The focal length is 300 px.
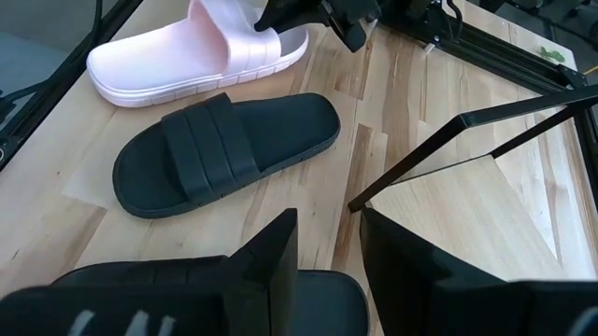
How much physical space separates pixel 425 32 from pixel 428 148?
362mm

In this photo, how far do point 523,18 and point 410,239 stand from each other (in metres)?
3.268

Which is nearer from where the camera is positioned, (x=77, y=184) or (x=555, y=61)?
(x=77, y=184)

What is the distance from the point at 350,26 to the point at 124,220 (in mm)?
321

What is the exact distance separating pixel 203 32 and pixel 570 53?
76.5cm

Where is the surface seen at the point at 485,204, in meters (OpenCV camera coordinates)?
(0.204, 0.042, 0.342)

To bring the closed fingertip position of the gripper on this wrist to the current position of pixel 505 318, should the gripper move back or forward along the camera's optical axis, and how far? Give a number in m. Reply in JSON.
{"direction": "back", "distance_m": 0.068}

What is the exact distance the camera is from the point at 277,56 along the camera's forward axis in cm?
35.6

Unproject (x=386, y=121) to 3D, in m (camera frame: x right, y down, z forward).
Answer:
(0.112, -0.065, 0.419)

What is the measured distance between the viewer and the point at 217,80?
34.8 cm

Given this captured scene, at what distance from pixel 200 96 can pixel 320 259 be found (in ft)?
0.752

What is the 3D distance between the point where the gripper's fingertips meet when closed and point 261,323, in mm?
63

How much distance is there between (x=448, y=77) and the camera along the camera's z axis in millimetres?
500

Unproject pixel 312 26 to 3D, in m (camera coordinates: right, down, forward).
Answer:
(0.010, -0.216, 0.459)

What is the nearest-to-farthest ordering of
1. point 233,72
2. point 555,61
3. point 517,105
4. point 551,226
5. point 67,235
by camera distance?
point 517,105 → point 67,235 → point 233,72 → point 551,226 → point 555,61

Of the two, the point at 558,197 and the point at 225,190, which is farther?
the point at 558,197

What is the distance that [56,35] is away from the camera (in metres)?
0.357

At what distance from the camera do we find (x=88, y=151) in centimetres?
29.2

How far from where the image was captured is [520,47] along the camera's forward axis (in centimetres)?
60.2

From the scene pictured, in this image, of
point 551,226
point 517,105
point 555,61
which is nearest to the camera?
point 517,105

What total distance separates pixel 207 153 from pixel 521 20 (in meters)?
3.136

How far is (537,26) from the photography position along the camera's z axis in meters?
2.504

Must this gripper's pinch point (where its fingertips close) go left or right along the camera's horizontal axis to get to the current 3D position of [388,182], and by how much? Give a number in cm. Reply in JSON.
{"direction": "right", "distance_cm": 6.4}

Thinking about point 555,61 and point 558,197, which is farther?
point 555,61

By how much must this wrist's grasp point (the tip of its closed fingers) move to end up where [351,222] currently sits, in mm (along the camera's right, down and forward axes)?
(41, 42, 231)

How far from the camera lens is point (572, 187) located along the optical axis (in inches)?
18.53

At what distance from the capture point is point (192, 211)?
29.6 centimetres
